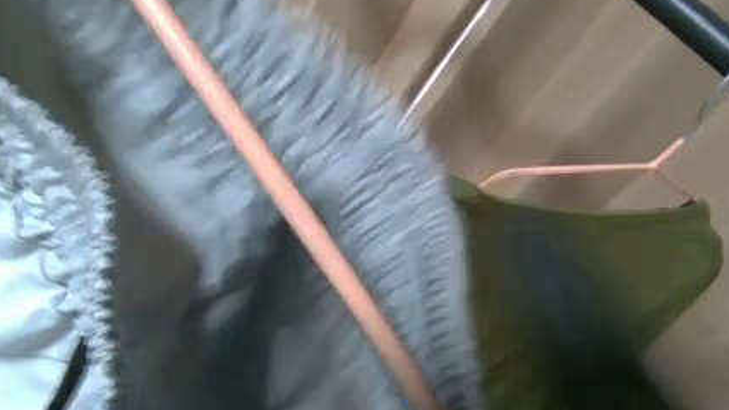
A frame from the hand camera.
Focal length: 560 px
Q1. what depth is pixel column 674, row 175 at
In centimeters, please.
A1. approx. 56.4 centimeters

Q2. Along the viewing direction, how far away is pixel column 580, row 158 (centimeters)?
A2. approx. 61.5 centimeters

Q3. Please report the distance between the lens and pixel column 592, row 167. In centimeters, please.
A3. approx. 60.1 centimeters

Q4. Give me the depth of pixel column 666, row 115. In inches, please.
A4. approx. 21.6 inches

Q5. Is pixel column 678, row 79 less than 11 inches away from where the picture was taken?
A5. no

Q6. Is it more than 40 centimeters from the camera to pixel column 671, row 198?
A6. yes

